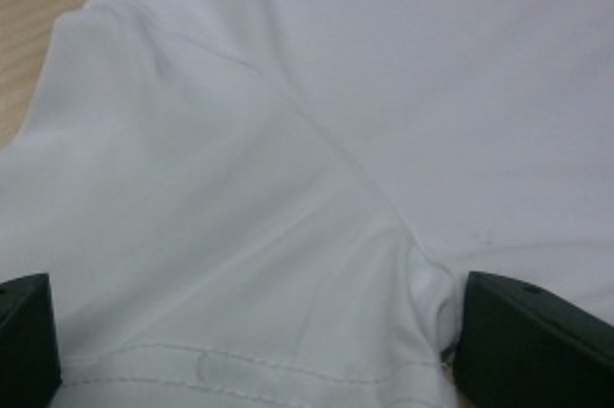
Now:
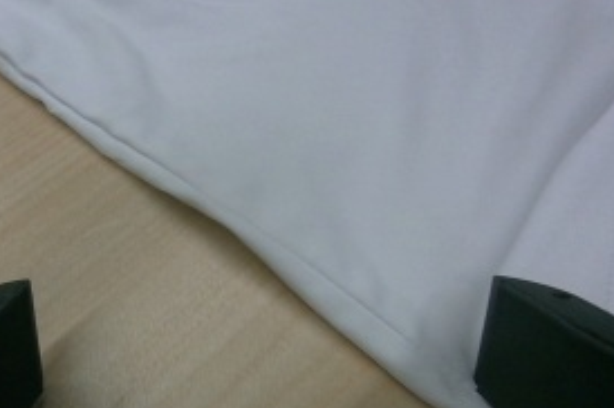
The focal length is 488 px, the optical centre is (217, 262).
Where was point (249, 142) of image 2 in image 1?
out of view
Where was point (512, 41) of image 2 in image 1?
out of view
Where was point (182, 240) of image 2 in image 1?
out of view
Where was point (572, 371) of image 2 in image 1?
on the gripper
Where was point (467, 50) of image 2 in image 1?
out of view
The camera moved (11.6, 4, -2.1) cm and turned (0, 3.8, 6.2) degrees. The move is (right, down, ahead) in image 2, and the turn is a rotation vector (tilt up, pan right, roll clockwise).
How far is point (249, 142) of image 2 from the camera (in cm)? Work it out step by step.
Same point in image 1: out of view, so can't triangulate
Estimated depth: about 13.5 cm
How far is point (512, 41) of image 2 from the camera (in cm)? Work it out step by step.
Same point in image 1: out of view, so can't triangulate
Estimated depth: about 15.7 cm
